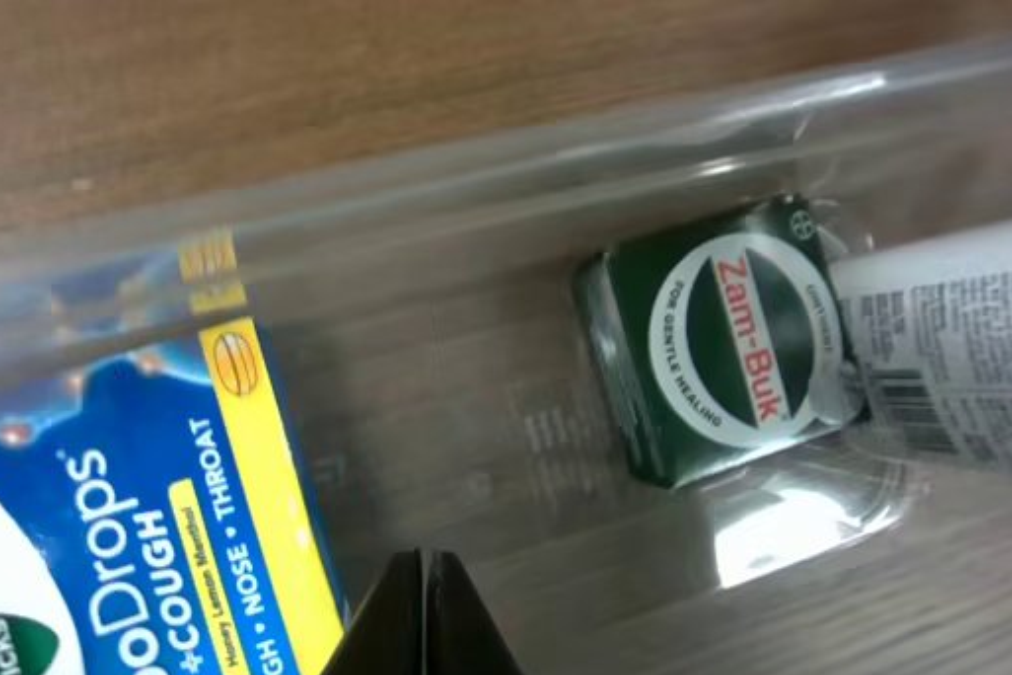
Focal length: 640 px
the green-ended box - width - 6.1 centimetres.
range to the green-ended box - 15.8 centimetres.
